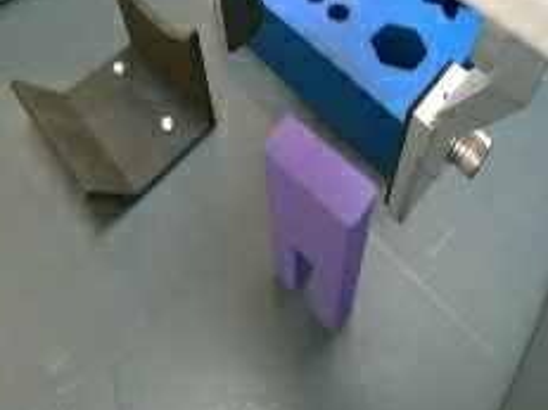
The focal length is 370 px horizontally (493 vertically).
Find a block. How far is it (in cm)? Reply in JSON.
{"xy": [314, 228], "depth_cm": 17.7}
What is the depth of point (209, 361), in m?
0.23
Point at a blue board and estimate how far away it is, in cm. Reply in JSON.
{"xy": [357, 27], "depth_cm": 29.2}
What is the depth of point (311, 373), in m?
0.22
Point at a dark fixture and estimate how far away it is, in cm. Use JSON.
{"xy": [119, 98], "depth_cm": 32.0}
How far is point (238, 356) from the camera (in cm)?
22.7
